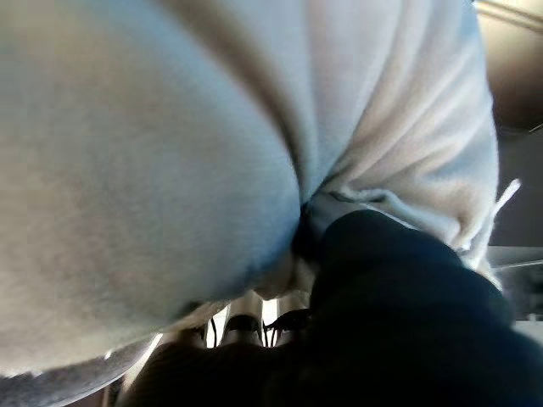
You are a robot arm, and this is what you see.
* **the point at (363,126) z distance from camera:** 7.6 cm
* **camera depth of the point at (399,192):** 8.2 cm
* **estimated 3D distance, the point at (399,192) to the point at (381,138):** 1.8 cm
* **the point at (381,138) depth:** 7.6 cm
